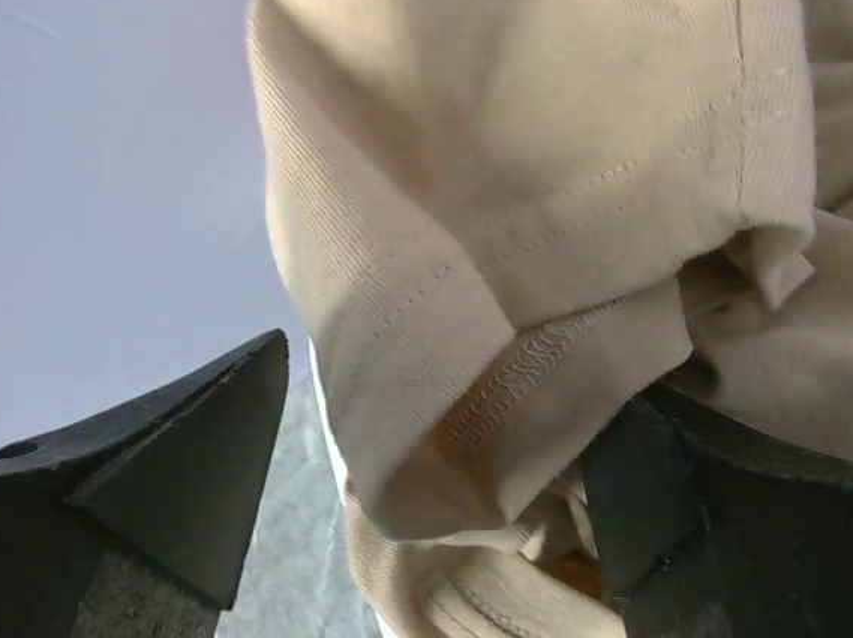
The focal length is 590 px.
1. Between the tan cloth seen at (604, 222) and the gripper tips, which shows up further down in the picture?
the gripper tips
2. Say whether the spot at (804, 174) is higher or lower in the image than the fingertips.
higher
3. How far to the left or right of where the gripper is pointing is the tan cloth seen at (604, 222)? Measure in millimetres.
right: 30
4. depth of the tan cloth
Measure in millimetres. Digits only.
90
